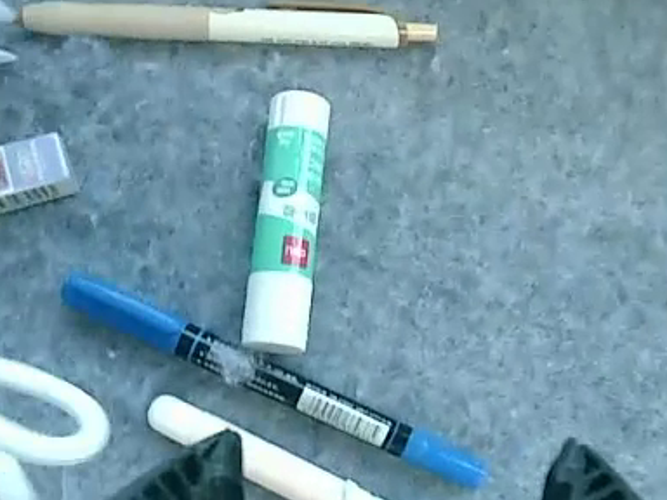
What distance separates the green-and-white glue stick located at (289, 219) from the camera? Tell me briefly.
Answer: 240 millimeters from the camera.
Which one is closer to the lens, the blue pen located at (273, 384) or the beige pen located at (223, 21), in this image? Tell me briefly.
Answer: Should be the blue pen.
Range to pixel (372, 51)? Tell me briefly.
Answer: Depth: 279 millimeters.
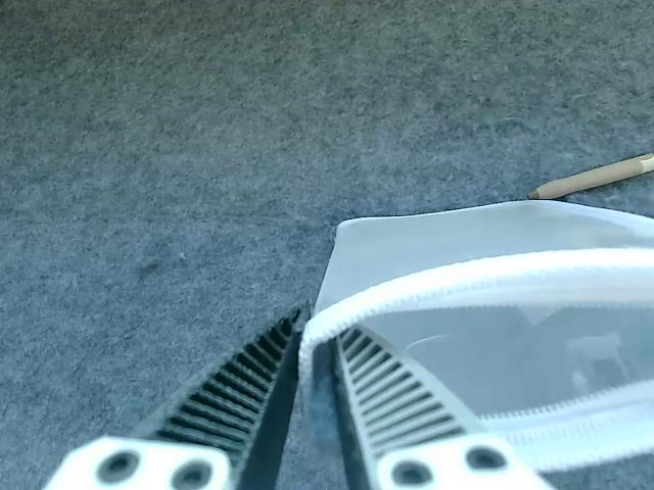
What distance separates pixel (57, 336) from the camera? Tell me briefly.
Answer: 308 millimeters from the camera.
Which one is closer to the lens, pixel (469, 352) or pixel (308, 347), in this image? Tell me briefly.
Answer: Should be pixel (308, 347).
Range to pixel (613, 466)? Tell me briefly.
Answer: Depth: 236 millimeters.
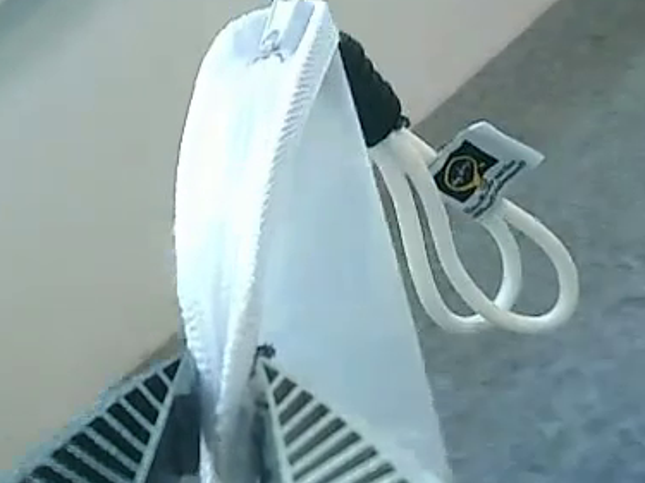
What distance separates pixel (566, 234) from the camera? Tell me briefly.
Answer: 414 millimeters from the camera.
Which one is closer to the lens, pixel (640, 325) or pixel (95, 246), in this image? Tell me briefly.
Answer: Should be pixel (640, 325).
Range to pixel (109, 146)? Tell me briefly.
Answer: Depth: 489 millimeters.
